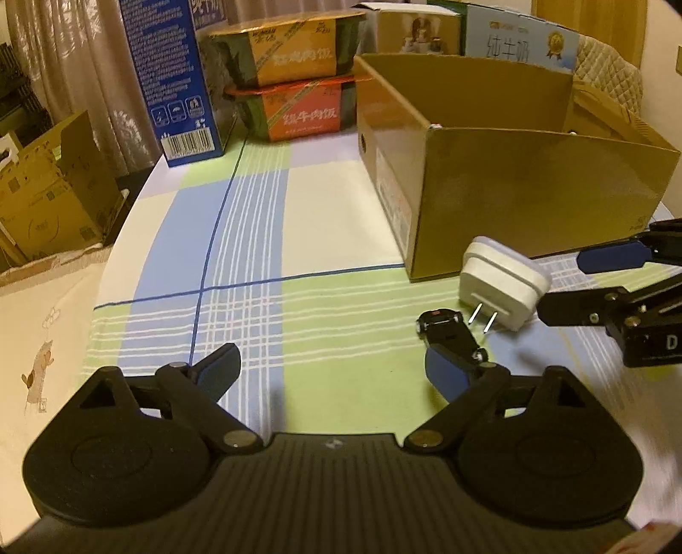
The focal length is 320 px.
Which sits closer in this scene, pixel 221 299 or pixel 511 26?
pixel 221 299

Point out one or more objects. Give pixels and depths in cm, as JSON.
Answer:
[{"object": "blue milk carton", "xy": [175, 81], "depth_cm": 31.3}, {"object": "open cardboard box", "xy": [512, 188], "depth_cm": 18.4}, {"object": "small black toy car", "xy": [450, 333], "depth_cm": 19.7}, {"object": "white plug adapter", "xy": [501, 284], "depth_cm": 17.6}]

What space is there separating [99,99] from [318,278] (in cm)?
156.4

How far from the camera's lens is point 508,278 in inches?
6.91

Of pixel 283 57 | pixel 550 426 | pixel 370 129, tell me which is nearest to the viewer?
pixel 550 426

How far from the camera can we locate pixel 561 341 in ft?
0.646

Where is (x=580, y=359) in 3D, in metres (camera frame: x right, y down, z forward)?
(0.190, 0.068, 0.184)

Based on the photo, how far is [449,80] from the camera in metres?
0.311

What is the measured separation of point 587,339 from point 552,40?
19.48 inches

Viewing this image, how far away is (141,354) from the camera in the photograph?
0.218 meters

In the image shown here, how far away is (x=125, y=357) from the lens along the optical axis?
0.708 ft

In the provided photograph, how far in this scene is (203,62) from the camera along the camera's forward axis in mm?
315

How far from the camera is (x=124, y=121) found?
1.161 m

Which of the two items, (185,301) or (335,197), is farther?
(335,197)

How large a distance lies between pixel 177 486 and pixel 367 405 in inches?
6.25

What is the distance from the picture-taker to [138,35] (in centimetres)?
25.0

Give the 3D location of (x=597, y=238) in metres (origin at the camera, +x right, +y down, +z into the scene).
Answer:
(0.272, -0.033, 0.244)

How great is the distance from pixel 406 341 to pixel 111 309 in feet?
0.870
